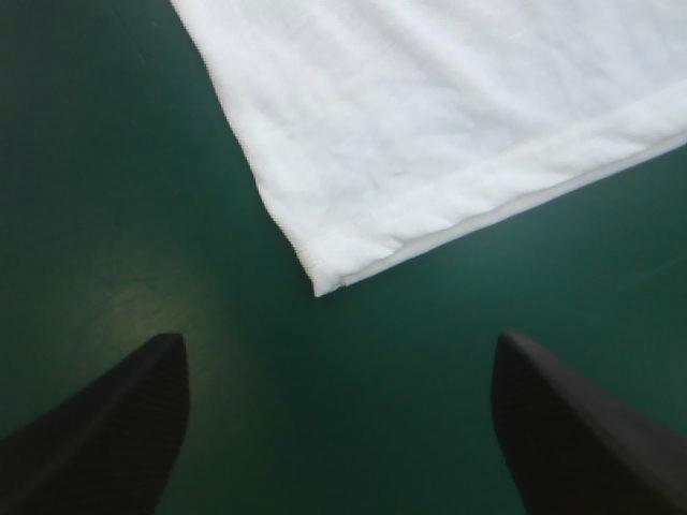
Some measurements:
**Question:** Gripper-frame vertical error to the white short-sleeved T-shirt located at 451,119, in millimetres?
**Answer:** 39 up

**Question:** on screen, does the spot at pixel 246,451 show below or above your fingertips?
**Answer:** below

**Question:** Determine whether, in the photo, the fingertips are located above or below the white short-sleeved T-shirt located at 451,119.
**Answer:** below

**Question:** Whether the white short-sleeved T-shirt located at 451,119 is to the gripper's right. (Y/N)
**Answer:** Y

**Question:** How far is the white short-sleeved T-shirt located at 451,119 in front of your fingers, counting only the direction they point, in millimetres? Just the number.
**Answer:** 108

